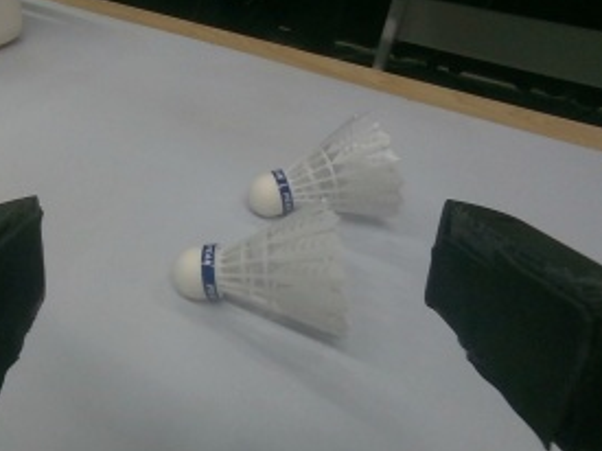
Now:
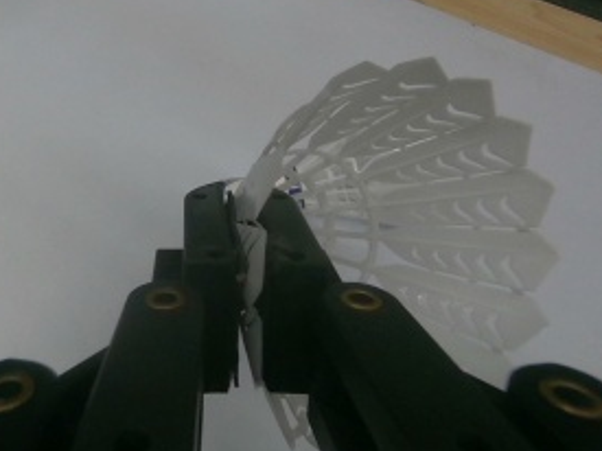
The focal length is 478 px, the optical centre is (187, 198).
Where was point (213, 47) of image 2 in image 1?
[206, 113]
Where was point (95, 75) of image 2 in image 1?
[112, 130]
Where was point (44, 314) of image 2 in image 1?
[77, 282]
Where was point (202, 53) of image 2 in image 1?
[197, 117]
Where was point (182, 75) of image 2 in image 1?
[183, 130]
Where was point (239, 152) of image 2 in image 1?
[233, 176]
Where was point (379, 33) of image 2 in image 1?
[336, 105]
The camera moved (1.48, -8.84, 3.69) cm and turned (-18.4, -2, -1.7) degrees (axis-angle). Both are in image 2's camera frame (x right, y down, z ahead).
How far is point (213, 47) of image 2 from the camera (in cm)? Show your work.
Match in image 1: (206, 113)
Lens distortion: small
Corrected for the turn = (206, 113) rotated by (18.4, 2, 1.7) degrees = (231, -61)
Parallax in y = -61 - 47 = -108 px
Pixels from centre = -61 - 198 = -259 px
Depth = (focal length × move down - pixels from centre × move ahead) / parallax = (478 × (-8.84) - (-259) × 3.69) / (-108) = (-4225.52 - (-955.71)) / (-108) = -3269.81 / (-108) = 30.3 cm
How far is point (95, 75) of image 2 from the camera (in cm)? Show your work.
Match in image 1: (112, 130)
Lens distortion: small
Corrected for the turn = (112, 130) rotated by (18.4, 2, 1.7) degrees = (127, -42)
Parallax in y = -42 - 75 = -117 px
Pixels from centre = -42 - 198 = -240 px
Depth = (focal length × move down - pixels from centre × move ahead) / parallax = (478 × (-8.84) - (-240) × 3.69) / (-117) = (-4225.52 - (-885.6)) / (-117) = -3339.92 / (-117) = 28.5 cm
